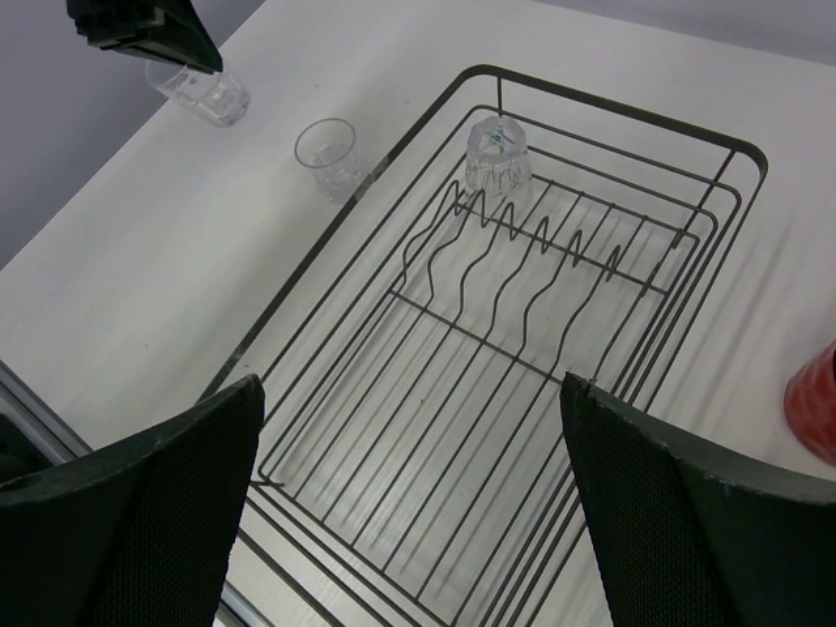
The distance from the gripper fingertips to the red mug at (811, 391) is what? Around 0.325m to the red mug at (811, 391).
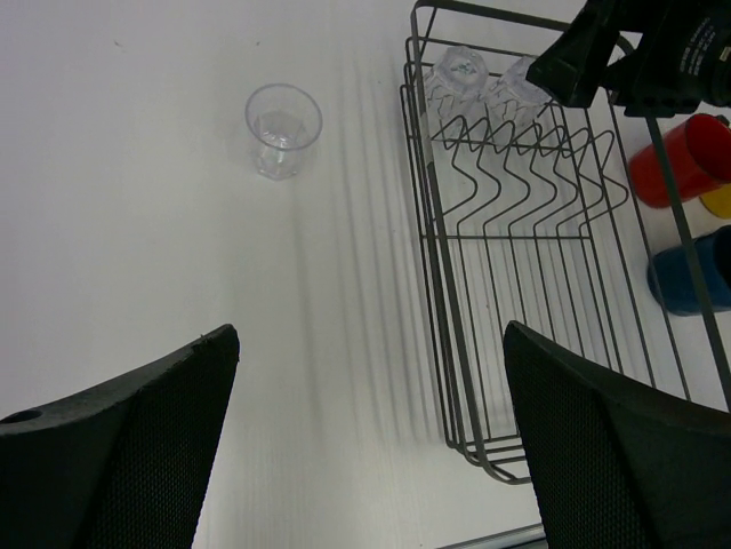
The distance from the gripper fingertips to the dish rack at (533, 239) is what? Around 0.389m to the dish rack at (533, 239).
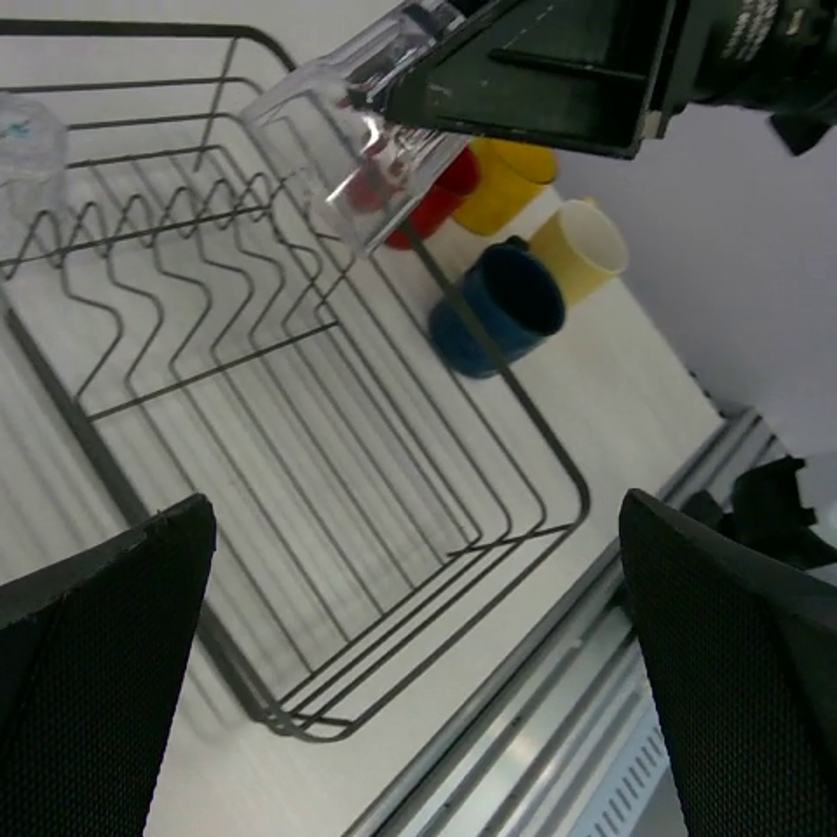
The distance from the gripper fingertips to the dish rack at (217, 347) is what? Around 0.356m to the dish rack at (217, 347).
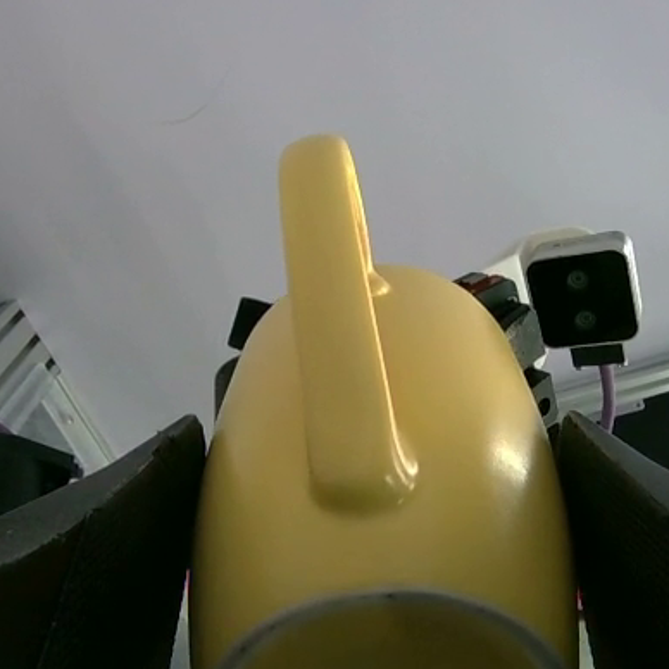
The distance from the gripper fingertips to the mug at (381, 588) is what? Around 0.059m to the mug at (381, 588).
